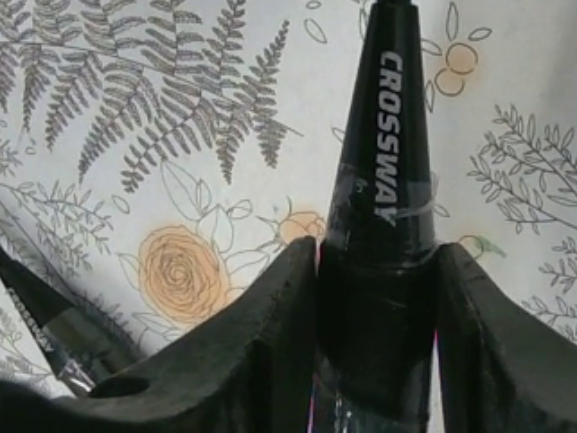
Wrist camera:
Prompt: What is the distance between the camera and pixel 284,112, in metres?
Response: Around 0.234 metres

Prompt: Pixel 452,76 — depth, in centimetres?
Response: Around 20.5 centimetres

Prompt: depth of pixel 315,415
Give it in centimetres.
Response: Around 13.1 centimetres

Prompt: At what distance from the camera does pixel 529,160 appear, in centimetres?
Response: Around 20.1 centimetres

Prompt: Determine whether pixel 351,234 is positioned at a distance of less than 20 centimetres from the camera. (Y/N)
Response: Y

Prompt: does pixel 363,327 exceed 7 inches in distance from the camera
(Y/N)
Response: N

